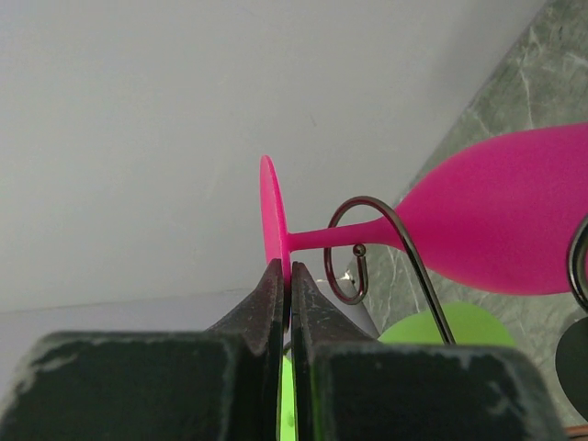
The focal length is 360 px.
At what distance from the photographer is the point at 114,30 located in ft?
0.91

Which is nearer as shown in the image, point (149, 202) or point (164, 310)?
point (149, 202)

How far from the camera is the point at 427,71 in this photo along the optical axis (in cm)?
41.4

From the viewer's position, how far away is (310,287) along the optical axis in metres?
0.11

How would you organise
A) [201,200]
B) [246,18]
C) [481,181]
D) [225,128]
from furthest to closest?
1. [201,200]
2. [225,128]
3. [246,18]
4. [481,181]

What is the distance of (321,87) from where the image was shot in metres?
0.38

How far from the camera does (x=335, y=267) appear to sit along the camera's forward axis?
0.68 meters

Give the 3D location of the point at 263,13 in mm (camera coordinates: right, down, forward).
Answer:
(-26, -180, 306)

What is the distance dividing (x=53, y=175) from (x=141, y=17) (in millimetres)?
175

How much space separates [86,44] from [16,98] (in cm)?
7.5

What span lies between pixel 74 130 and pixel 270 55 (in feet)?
0.63

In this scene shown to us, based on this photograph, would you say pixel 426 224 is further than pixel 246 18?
No

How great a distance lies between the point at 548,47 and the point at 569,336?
0.31m

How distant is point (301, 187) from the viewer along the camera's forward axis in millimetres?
486

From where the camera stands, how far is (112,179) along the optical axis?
37.4cm

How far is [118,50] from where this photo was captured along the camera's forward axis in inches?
11.37

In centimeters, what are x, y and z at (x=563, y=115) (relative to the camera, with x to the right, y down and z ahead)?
(28.8, -11.4, 37.8)
